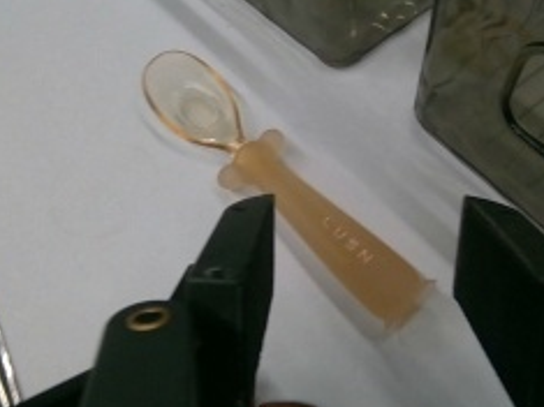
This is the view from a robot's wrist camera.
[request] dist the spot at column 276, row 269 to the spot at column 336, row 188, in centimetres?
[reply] About 4 cm.
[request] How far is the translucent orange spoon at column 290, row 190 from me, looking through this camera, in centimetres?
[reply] About 16 cm.
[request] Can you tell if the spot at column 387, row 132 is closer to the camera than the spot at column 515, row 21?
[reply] No.
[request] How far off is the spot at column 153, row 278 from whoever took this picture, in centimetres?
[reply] About 16 cm.
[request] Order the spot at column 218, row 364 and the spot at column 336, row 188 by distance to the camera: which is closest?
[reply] The spot at column 218, row 364.
